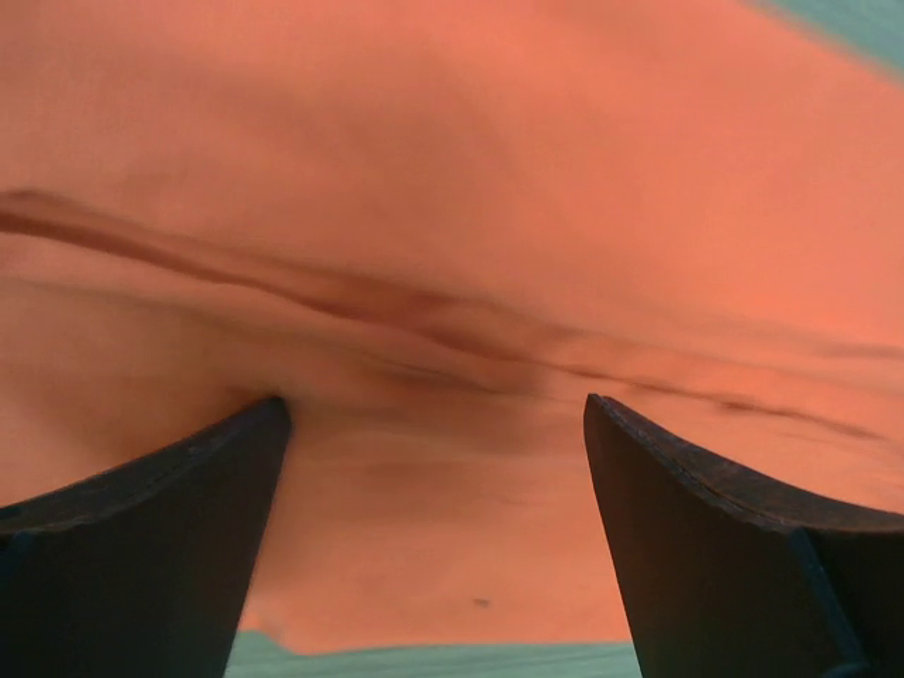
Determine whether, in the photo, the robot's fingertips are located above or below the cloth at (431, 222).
In the photo, the robot's fingertips are below the cloth at (431, 222).

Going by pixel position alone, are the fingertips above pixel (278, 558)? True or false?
True.

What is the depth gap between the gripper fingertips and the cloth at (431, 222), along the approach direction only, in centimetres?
4.1cm or so.

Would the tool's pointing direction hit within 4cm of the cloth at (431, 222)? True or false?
True.

